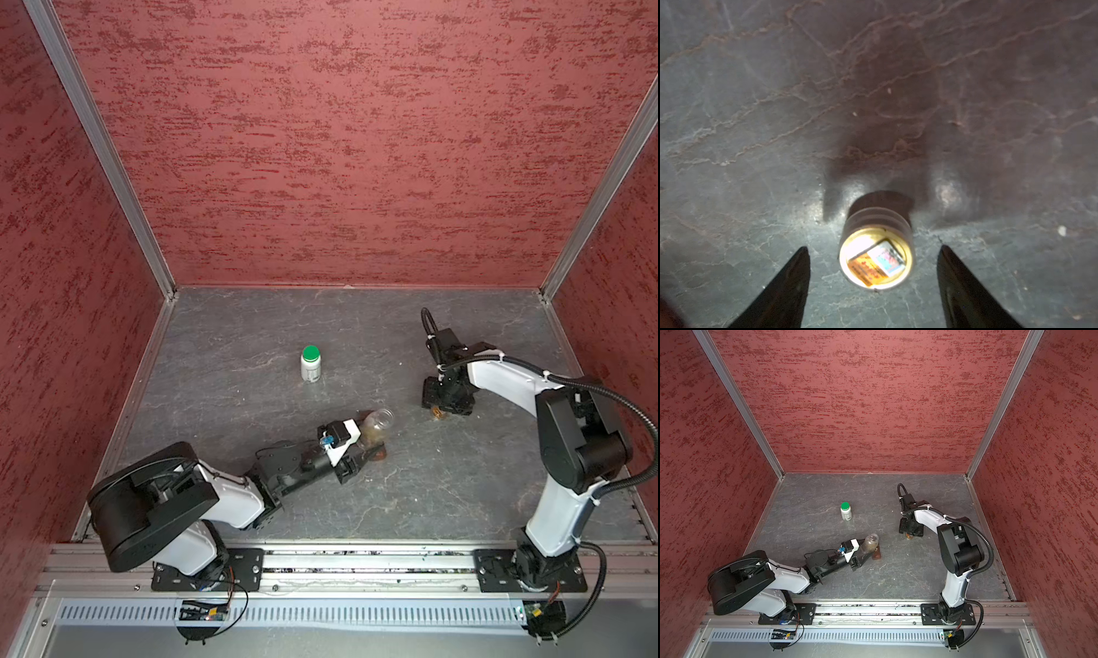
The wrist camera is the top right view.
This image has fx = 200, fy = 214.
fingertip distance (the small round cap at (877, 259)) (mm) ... 6
